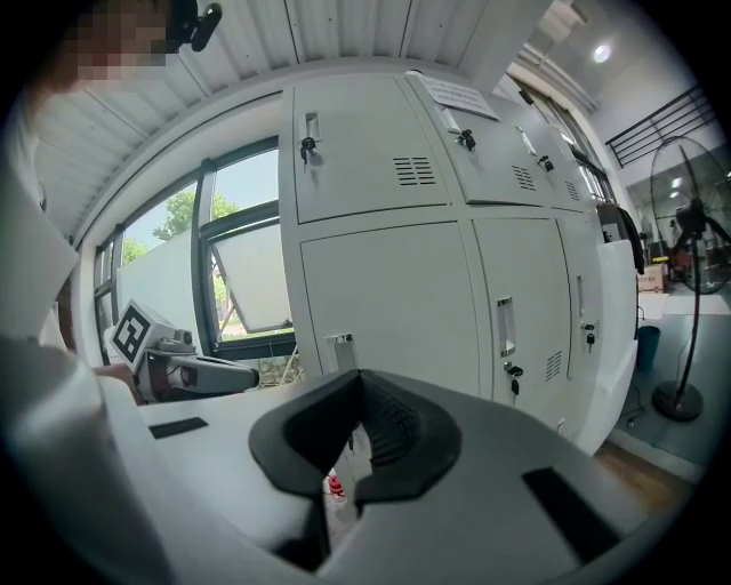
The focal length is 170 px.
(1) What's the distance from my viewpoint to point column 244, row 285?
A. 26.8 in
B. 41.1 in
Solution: B. 41.1 in
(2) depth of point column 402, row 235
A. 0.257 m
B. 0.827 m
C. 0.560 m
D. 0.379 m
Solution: A. 0.257 m
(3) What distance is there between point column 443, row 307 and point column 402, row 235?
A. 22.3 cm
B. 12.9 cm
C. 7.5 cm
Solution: B. 12.9 cm
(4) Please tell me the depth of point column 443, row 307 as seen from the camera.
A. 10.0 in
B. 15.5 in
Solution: A. 10.0 in
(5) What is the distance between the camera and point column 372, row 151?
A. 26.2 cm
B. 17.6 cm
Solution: A. 26.2 cm
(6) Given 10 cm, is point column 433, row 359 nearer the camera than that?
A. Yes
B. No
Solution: B. No
